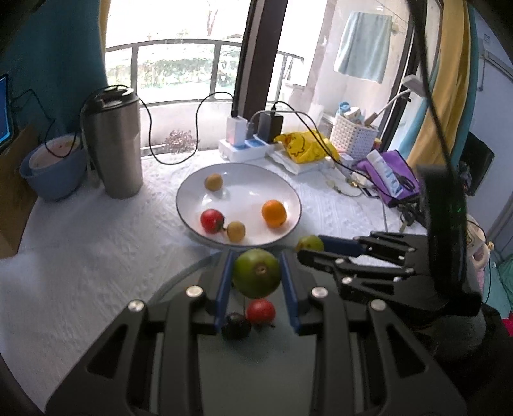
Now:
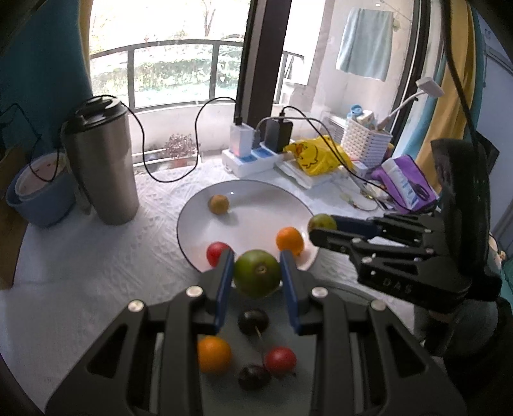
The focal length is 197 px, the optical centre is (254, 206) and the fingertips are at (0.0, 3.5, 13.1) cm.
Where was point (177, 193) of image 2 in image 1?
[177, 174]
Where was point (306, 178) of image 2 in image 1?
[294, 165]
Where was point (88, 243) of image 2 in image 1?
[95, 213]
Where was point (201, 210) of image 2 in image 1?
[198, 186]
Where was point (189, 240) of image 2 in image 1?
[186, 211]
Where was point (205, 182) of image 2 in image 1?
[202, 165]
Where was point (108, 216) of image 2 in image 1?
[115, 190]
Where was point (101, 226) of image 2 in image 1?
[107, 199]
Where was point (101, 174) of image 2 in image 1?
[113, 152]
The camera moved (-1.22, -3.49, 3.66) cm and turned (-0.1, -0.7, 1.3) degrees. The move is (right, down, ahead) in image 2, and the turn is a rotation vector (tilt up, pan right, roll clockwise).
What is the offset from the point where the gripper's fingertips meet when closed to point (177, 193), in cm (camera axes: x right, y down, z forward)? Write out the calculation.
In image 1: (177, 174)
Lens distortion: too large to triangulate
Depth by eye ≈ 30.4 cm
Right of the camera ≈ -12.7 cm
Down from the camera ≈ -2.2 cm
From the fingertips = (right, down, depth) − fingertips = (-12.7, -2.2, 30.4) − (0.0, 3.5, 13.1) = (-12.7, -5.7, 17.3) cm
Would closing now pinch that exact spot? no
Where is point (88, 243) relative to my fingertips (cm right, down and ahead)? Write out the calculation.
In image 1: (95, 213)
Lens distortion: too large to triangulate
Depth by eye ≈ 19.6 cm
Right of the camera ≈ -23.0 cm
Down from the camera ≈ 5.1 cm
From the fingertips = (right, down, depth) − fingertips = (-23.0, 5.1, 19.6) − (0.0, 3.5, 13.1) = (-23.0, 1.6, 6.5) cm
Would closing now pinch that exact spot? no
